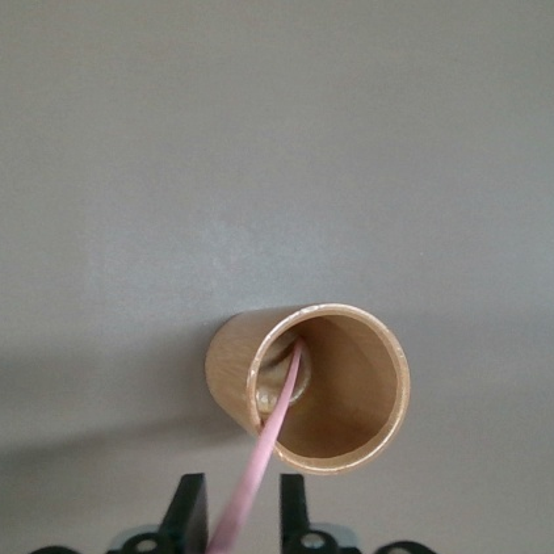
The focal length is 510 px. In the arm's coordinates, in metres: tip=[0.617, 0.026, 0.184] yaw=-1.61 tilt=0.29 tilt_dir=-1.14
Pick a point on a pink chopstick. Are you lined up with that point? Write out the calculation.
Pink chopstick: pixel (252, 487)
Spot straight below the gripper: (242, 502)
Gap right in the image: about 0.003 m
Gap up in the image: about 0.005 m
Image right, in the arm's axes = (cos(yaw), sin(yaw)) = (cos(-1.61), sin(-1.61)) = (-0.039, -0.999)
Image up, in the arm's axes = (-sin(yaw), cos(yaw)) = (0.999, -0.039)
Move = gap right * image right + gap up * image up = 0.003 * (-0.039, -0.999) + 0.005 * (0.999, -0.039) = (0.005, -0.003) m
Goal = tip + move = (0.617, 0.026) + (0.005, -0.003) = (0.622, 0.023) m
Length of the move = sqrt(0.005^2 + (-0.003)^2) = 0.006 m
Lined up (within 0.02 m)? 0.006 < 0.02, so yes
